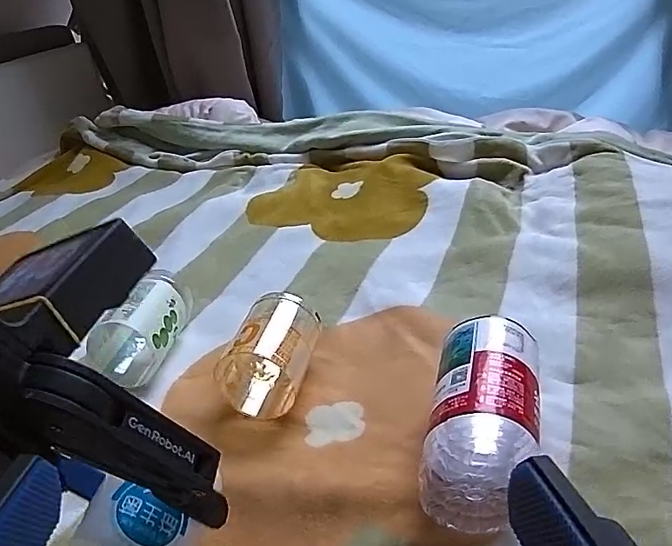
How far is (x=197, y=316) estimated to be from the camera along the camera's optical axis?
0.503 m

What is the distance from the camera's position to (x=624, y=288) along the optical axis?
0.429m

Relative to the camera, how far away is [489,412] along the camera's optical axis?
259mm

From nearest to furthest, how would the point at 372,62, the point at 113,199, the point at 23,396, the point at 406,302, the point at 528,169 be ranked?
the point at 23,396 → the point at 406,302 → the point at 528,169 → the point at 113,199 → the point at 372,62

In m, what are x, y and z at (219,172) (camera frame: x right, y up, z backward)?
(-0.185, 0.163, -0.840)

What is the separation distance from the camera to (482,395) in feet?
0.883

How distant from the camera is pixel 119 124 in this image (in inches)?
36.88

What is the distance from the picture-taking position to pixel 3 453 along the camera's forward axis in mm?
134

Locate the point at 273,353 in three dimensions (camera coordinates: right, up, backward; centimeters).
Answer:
(-4.3, -5.6, -36.8)

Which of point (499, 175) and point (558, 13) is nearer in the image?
point (499, 175)

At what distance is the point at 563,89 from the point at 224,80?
759 mm

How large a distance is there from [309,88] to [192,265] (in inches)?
33.40

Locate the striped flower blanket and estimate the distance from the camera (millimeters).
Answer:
(625, 324), 399 millimeters

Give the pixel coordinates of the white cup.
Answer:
(139, 542)

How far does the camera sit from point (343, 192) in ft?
2.317

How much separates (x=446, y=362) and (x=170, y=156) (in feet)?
2.393

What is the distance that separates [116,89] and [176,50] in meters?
0.245

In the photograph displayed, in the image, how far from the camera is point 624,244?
1.550ft
